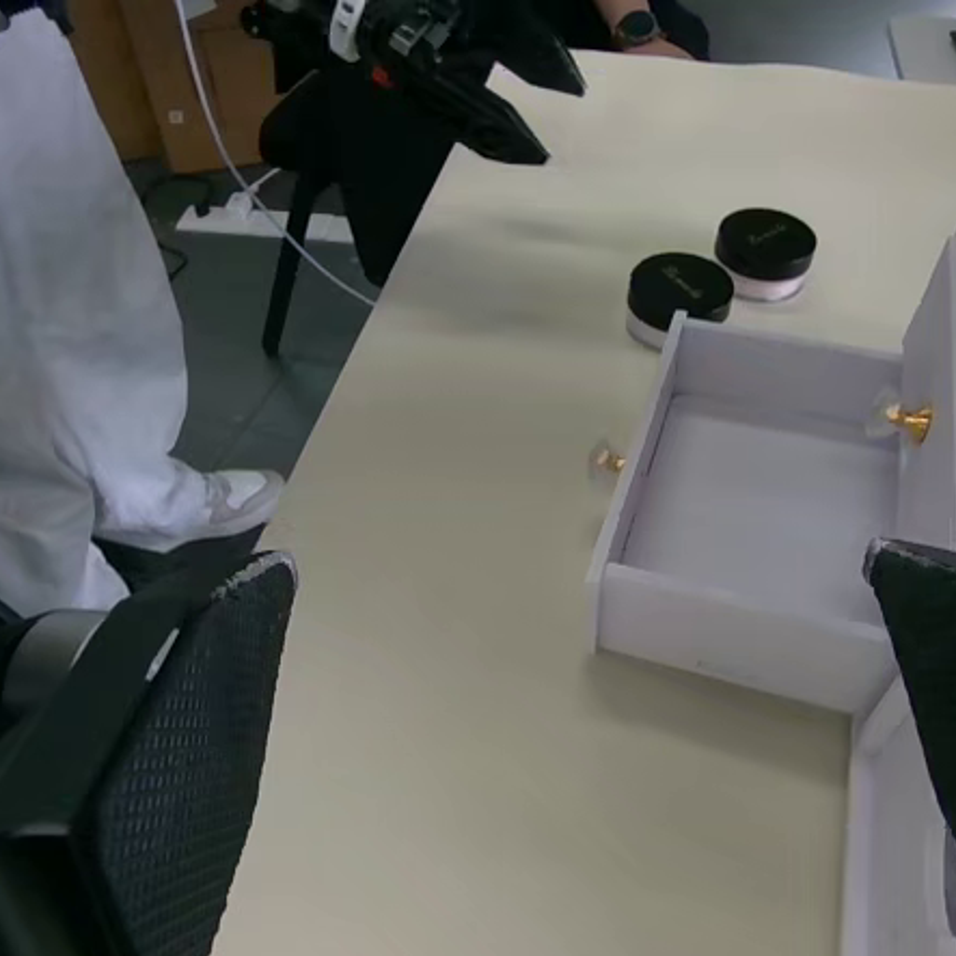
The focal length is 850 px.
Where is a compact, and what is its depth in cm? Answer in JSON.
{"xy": [672, 281], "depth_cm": 41.5}
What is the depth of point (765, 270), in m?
0.430
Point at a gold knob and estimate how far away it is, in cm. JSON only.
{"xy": [913, 421], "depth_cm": 26.4}
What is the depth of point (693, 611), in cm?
26.8
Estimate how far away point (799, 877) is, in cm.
26.2
